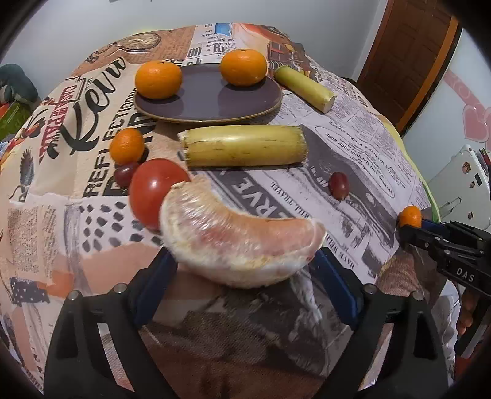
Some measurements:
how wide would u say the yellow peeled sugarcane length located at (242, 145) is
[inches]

1.4 inches or so.

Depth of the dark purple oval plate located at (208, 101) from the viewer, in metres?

0.212 metres or so.

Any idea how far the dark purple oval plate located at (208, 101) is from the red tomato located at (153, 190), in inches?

Around 6.2 inches, point to point.

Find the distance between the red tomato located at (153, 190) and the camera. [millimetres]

104 millimetres or so.

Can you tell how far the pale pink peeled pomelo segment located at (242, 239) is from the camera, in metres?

I'd say 0.089 metres.

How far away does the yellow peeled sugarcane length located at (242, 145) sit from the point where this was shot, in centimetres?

It's 14.6 centimetres away.

